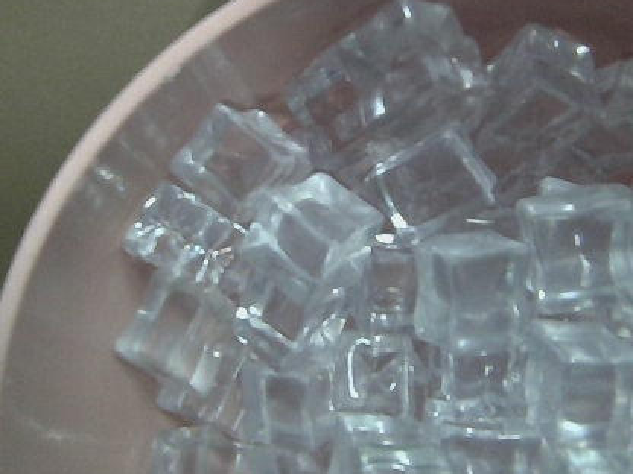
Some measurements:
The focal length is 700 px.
the spot at (163, 344) depth estimate (cm) = 17.7
pink bowl position in the image = (60, 462)
